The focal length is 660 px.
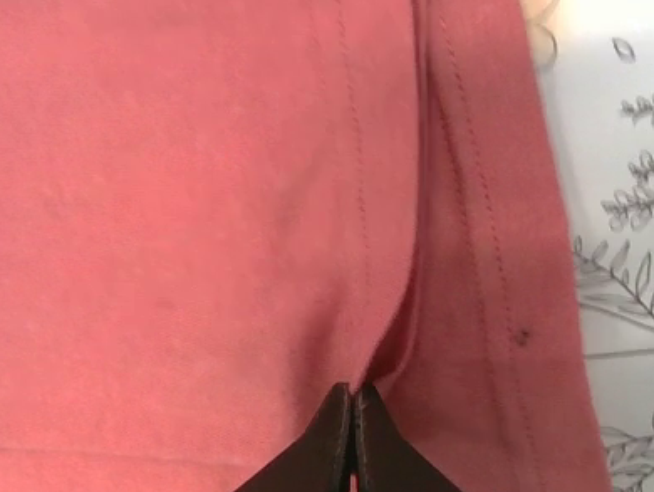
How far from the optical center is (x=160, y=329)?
0.169 metres

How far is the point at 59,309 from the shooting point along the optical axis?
179mm

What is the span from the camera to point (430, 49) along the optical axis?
135mm

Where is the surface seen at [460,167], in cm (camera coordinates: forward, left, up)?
(13.6, -2.7, 1.6)

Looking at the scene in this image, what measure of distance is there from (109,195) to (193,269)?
0.028 meters

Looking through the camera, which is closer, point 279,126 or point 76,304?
point 279,126

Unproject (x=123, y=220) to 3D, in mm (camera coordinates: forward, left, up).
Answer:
(167, 50, 6)

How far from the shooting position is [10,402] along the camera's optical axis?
191mm

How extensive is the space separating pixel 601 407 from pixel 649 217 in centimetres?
4.2

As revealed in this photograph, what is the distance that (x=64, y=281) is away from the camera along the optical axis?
0.176 metres

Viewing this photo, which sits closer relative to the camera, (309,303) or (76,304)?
(309,303)

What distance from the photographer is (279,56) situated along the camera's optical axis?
146 mm

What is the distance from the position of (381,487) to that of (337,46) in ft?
0.302

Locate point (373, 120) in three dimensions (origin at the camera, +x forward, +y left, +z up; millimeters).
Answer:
(140, -10, 26)

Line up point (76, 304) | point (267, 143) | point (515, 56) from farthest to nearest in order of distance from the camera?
point (76, 304) → point (267, 143) → point (515, 56)

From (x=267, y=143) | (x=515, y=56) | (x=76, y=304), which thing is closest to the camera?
(x=515, y=56)

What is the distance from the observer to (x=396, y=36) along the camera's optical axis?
0.135 m

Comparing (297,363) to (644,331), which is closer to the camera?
(644,331)

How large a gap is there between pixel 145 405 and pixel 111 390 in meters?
0.011

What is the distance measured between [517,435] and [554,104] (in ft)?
0.233

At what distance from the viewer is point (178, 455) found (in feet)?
0.571

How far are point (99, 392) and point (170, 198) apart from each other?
2.32 inches

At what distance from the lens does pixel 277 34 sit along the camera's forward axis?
14.6 centimetres
